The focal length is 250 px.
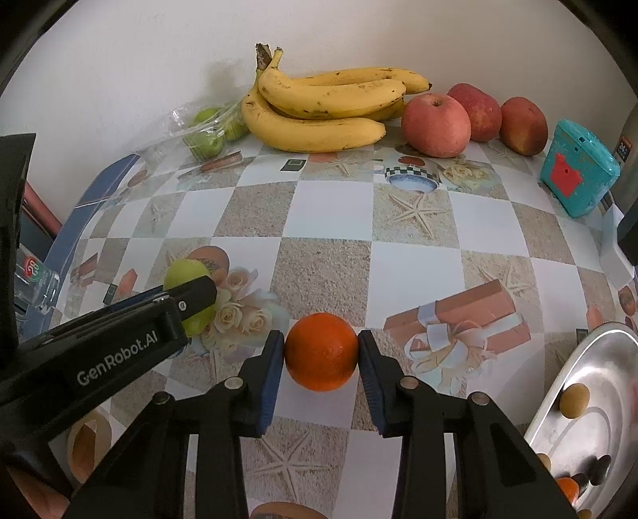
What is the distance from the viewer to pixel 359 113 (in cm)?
20.1

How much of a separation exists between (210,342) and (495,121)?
14.11 inches

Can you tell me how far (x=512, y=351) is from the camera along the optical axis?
4.50 inches

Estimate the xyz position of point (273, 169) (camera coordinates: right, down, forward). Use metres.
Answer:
(-0.045, -0.105, 0.227)

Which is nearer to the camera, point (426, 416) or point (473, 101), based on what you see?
point (426, 416)

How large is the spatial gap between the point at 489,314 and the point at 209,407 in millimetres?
161

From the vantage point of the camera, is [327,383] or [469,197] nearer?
[327,383]

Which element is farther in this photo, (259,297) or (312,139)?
(312,139)

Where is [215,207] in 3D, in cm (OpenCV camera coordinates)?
(-9.8, -6.5, 21.6)

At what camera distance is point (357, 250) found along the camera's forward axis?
16.7cm

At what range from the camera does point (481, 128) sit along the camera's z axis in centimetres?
19.4

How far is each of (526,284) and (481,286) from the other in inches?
1.66

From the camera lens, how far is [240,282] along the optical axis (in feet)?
0.567

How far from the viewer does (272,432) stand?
12.0cm

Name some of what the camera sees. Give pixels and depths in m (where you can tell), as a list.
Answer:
- steel tray (590,403)
- orange (321,351): 0.105 m
- teal box (578,174)

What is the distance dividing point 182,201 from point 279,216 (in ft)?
0.424

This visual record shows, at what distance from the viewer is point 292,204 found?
0.649 ft

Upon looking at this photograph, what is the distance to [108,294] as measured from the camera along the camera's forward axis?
19.5 centimetres
